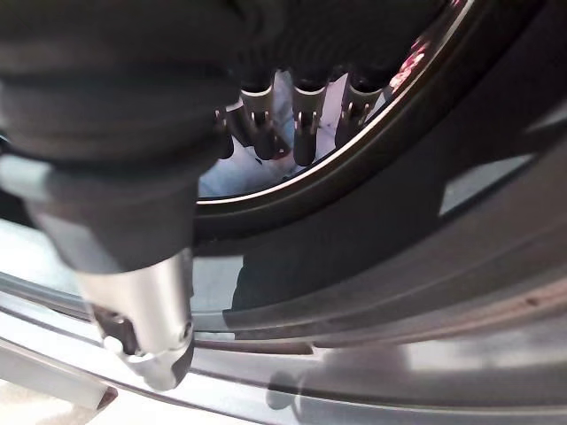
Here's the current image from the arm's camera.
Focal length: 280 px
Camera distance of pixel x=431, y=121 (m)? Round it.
0.10 meters
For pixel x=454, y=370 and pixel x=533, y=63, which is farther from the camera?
pixel x=454, y=370
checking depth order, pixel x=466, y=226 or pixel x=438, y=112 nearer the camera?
pixel x=466, y=226
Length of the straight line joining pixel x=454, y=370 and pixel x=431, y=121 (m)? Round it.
0.09 meters
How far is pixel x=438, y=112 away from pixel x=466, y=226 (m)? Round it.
0.04 meters
